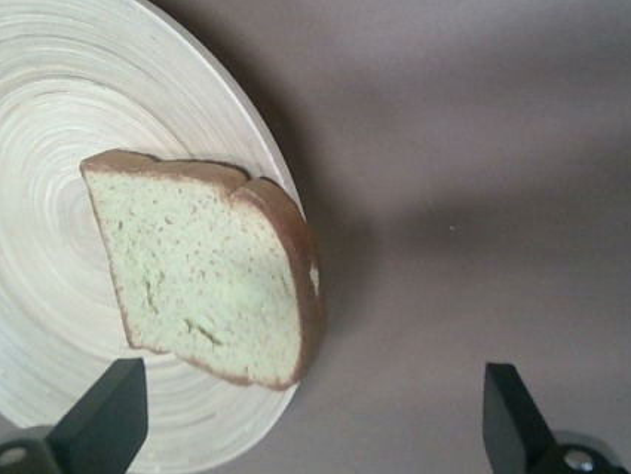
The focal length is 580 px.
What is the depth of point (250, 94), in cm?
29.4
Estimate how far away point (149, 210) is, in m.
0.29
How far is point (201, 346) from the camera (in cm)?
30.1
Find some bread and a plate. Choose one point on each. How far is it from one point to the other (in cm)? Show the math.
Bread: at (211, 247), depth: about 27.3 cm
Plate: at (23, 69), depth: about 31.0 cm
Offset in the image plane: about 14.5 cm
Depth offset = 31.0 - 27.3 = 3.7 cm
Straight-line distance = sqrt(offset in the image plane^2 + depth offset^2) = sqrt(14.5^2 + 3.7^2) = 15.0 cm
